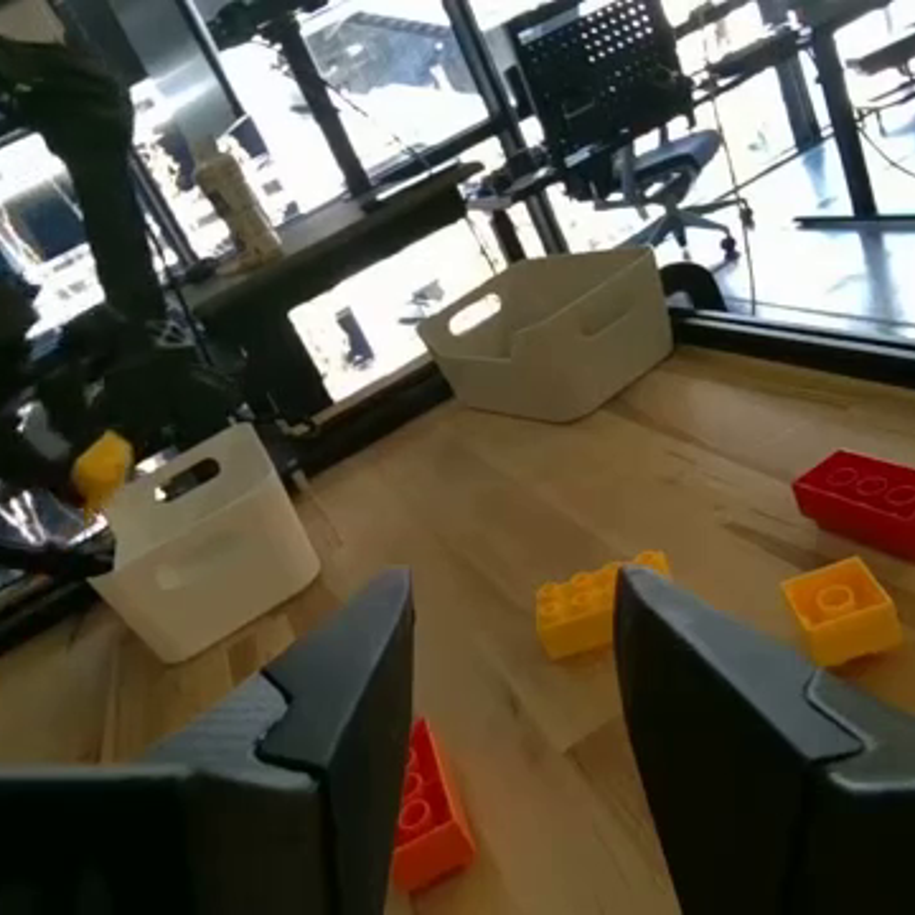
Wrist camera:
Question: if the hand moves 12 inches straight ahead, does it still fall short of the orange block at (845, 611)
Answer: no

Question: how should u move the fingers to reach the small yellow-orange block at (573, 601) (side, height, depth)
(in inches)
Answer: right by 1.9 inches, then down by 5.5 inches, then forward by 9.4 inches

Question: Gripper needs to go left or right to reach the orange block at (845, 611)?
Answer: right

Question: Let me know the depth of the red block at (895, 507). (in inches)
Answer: 13.3 inches

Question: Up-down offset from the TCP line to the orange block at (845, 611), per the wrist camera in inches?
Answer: down by 4.0 inches

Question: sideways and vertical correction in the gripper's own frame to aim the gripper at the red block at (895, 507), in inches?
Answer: right by 6.8 inches, then down by 3.2 inches

